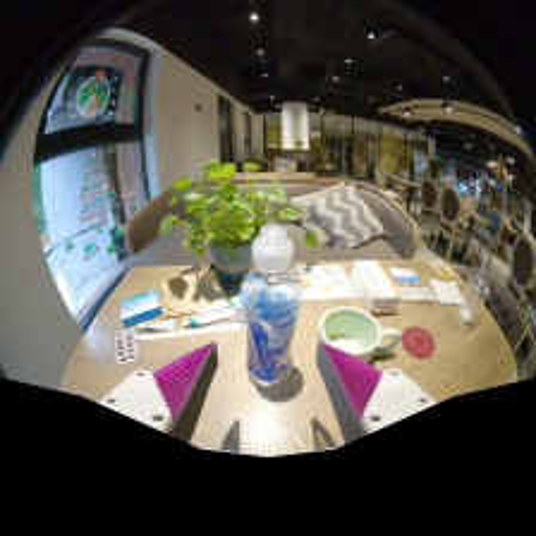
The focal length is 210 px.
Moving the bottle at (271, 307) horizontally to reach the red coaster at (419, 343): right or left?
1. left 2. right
2
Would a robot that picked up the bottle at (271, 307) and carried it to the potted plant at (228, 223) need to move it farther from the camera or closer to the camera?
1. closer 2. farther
2
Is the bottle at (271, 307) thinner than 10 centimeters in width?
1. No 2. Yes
2
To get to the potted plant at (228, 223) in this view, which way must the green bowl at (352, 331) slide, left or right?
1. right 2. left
2
